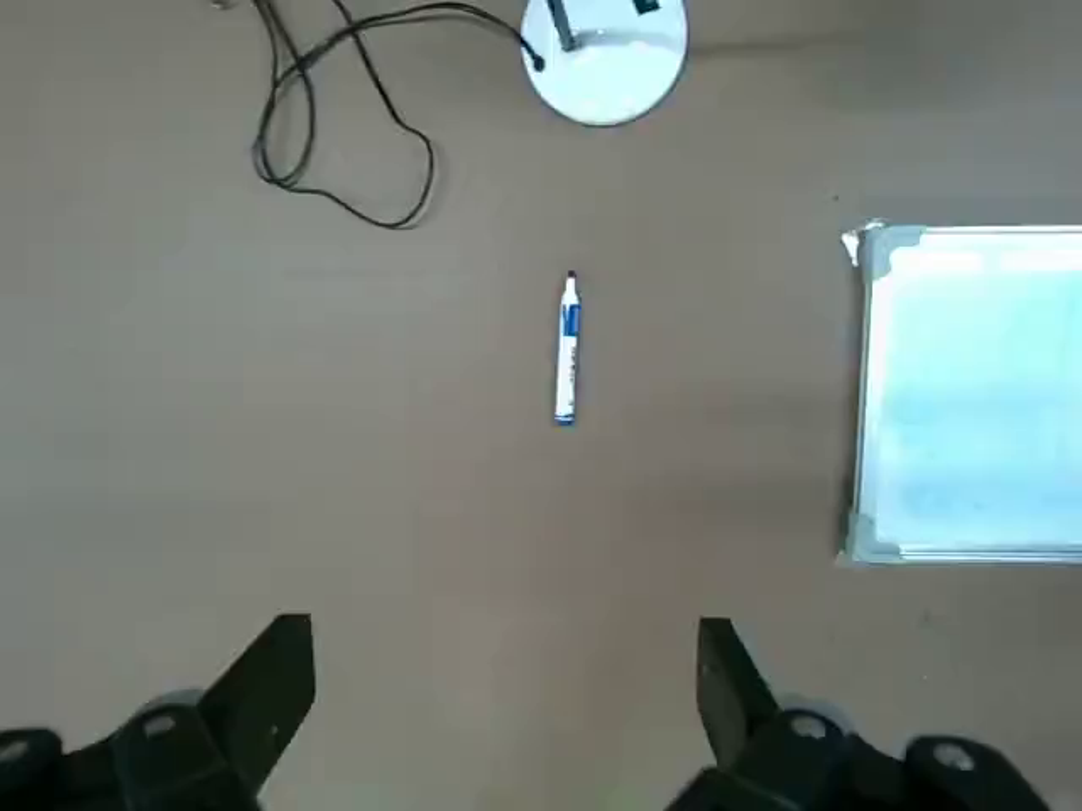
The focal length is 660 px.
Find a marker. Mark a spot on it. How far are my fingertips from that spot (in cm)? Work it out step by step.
Where the fingertips would meet: pixel (509, 627), depth ≈ 15.6 cm
Marker: pixel (567, 348), depth ≈ 58.8 cm
Ahead = object depth - fingertip depth = 58.8 - 15.6 = 43.2 cm
Right of the fingertips ≈ 2.9 cm
Down from the fingertips ≈ -11.0 cm
Total distance = sqrt(ahead^2 + right^2 + down^2) = sqrt(43.2^2 + 2.9^2 + (-11.0)^2) = 44.7 cm
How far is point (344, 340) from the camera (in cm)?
60.6
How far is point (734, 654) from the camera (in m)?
0.119
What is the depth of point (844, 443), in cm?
58.9
